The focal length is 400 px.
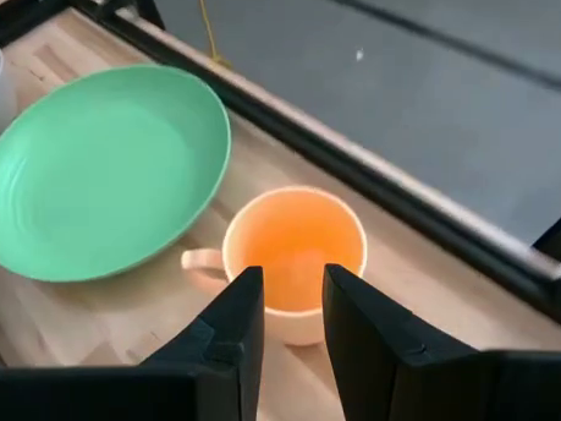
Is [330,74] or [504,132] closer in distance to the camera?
[504,132]

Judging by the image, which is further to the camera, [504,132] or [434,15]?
[434,15]

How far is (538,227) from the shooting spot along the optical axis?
1.322 meters

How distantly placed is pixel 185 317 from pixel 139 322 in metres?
0.039

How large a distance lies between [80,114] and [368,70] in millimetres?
1596

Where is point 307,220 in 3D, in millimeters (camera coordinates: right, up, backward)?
(18, -7, -270)

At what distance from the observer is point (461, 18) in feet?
6.352

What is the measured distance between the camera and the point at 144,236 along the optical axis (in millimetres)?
350

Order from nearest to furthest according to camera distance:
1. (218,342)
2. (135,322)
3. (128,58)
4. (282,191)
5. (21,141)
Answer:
(218,342) < (282,191) < (135,322) < (21,141) < (128,58)

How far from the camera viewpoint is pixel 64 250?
1.145 feet

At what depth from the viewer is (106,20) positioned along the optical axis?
1.793 feet

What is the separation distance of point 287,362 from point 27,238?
26.6cm

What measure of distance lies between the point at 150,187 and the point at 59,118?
146 mm

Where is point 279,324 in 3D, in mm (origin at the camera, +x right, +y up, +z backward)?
(-1, -69, -237)

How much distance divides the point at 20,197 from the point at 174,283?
0.193m

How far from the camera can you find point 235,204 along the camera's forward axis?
36.8 cm

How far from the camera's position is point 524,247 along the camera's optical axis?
318 mm

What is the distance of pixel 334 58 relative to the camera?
6.136ft

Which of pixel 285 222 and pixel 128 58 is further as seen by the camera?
pixel 128 58

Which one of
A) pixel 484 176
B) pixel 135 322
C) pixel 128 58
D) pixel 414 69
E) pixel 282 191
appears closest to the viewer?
pixel 282 191

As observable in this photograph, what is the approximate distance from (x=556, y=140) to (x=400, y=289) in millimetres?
1540

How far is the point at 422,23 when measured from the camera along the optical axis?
1945 millimetres

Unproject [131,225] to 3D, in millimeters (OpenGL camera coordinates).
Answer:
(-140, -14, -359)
